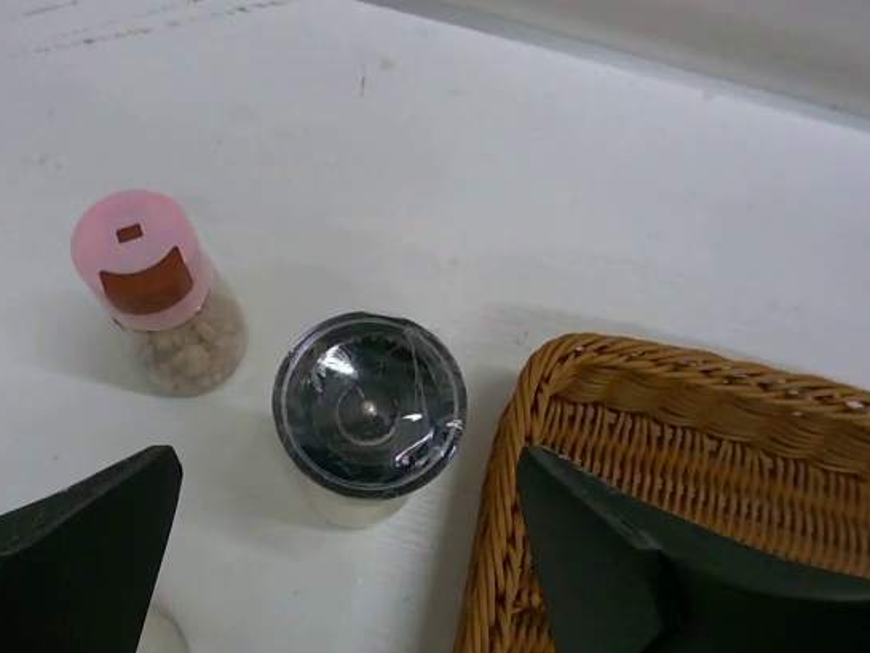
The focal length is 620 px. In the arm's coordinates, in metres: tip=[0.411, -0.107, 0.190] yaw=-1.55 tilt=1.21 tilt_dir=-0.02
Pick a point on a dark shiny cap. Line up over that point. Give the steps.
Dark shiny cap: pixel (367, 403)
Where the gripper would land: (335, 492)
Offset right in the image ≈ 0.010 m
Offset up in the image ≈ 0.028 m
Image right, in the arm's axes = (cos(yaw), sin(yaw)) = (cos(-1.55), sin(-1.55)) = (0.021, -1.000)
Image up, in the arm's axes = (-sin(yaw), cos(yaw)) = (1.000, 0.021)
Move = offset right × image right + offset up × image up = 0.010 × (0.021, -1.000) + 0.028 × (1.000, 0.021) = (0.028, -0.009) m
New position = tip + move = (0.411, -0.107) + (0.028, -0.009) = (0.439, -0.116) m
Distance to move = √(0.028² + (-0.009)²) = 0.029 m
Already lined up (within 0.02 m)? 0.029 ≥ 0.02, so no
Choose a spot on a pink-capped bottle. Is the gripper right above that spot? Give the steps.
Pink-capped bottle: pixel (141, 259)
Where the gripper would land: (335, 492)
Offset right in the image ≈ -0.073 m
Offset up in the image ≈ 0.091 m
Image right, in the arm's axes = (cos(yaw), sin(yaw)) = (cos(-1.55), sin(-1.55)) = (0.021, -1.000)
Image up, in the arm's axes = (-sin(yaw), cos(yaw)) = (1.000, 0.021)
Move = offset right × image right + offset up × image up = -0.073 × (0.021, -1.000) + 0.091 × (1.000, 0.021) = (0.089, 0.075) m
New position = tip + move = (0.411, -0.107) + (0.089, 0.075) = (0.500, -0.032) m
Distance to move = √(0.089² + 0.075²) = 0.116 m
Lined up (within 0.02 m)? 0.116 ≥ 0.02, so no
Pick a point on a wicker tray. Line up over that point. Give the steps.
Wicker tray: pixel (768, 455)
Where the gripper would land: (335, 492)
Offset right in the image ≈ 0.237 m
Offset up in the image ≈ 0.040 m
Image right, in the arm's axes = (cos(yaw), sin(yaw)) = (cos(-1.55), sin(-1.55)) = (0.021, -1.000)
Image up, in the arm's axes = (-sin(yaw), cos(yaw)) = (1.000, 0.021)
Move = offset right × image right + offset up × image up = 0.237 × (0.021, -1.000) + 0.040 × (1.000, 0.021) = (0.045, -0.236) m
New position = tip + move = (0.411, -0.107) + (0.045, -0.236) = (0.456, -0.343) m
Distance to move = √(0.045² + (-0.236)²) = 0.240 m
Already lined up (within 0.02 m)? 0.240 ≥ 0.02, so no
